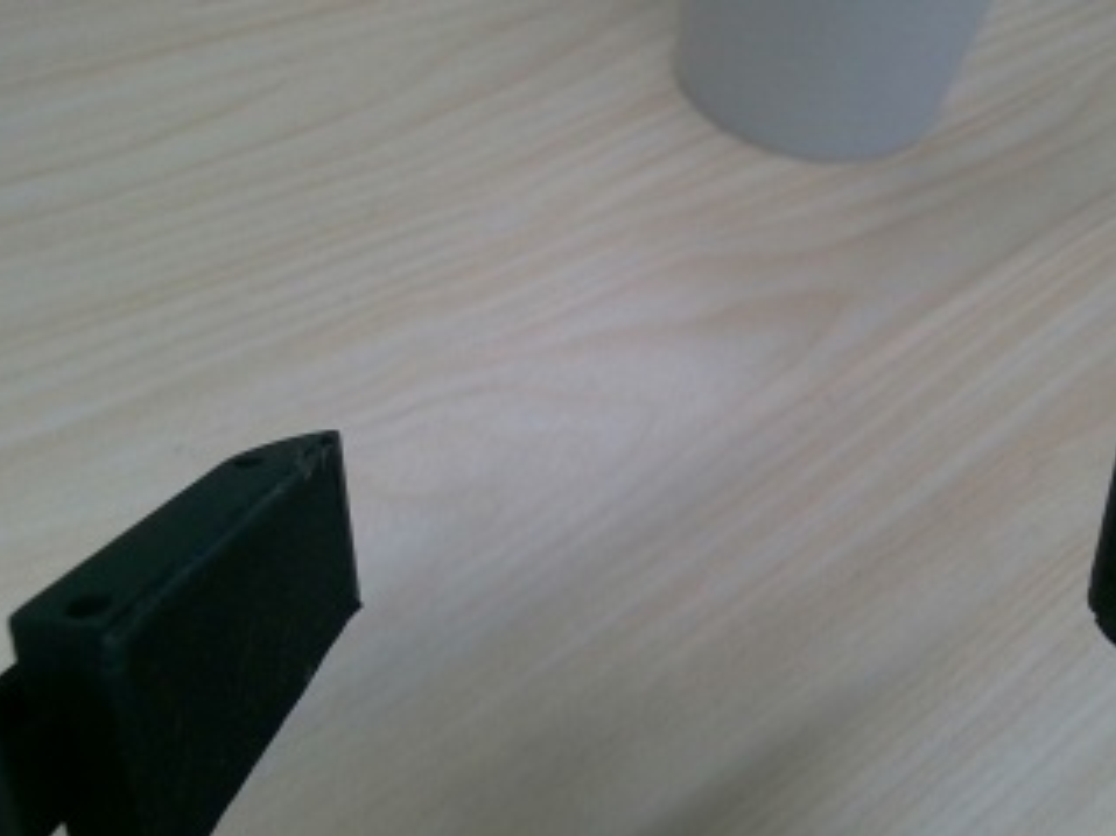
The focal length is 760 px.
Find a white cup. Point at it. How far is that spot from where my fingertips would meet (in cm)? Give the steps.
Where the fingertips would meet: at (719, 470), depth ≈ 11.4 cm
White cup: at (816, 75), depth ≈ 19.1 cm
Forward = object depth − fingertip depth = 19.1 − 11.4 = 7.7 cm
Right of the fingertips ≈ 3.1 cm
Down from the fingertips ≈ -9.4 cm
Straight-line distance = √(forward² + right² + down²) = √(7.7² + 3.1² + (-9.4)²) = 12.5 cm
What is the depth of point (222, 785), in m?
0.065
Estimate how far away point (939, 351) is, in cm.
18.1
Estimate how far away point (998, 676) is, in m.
0.142
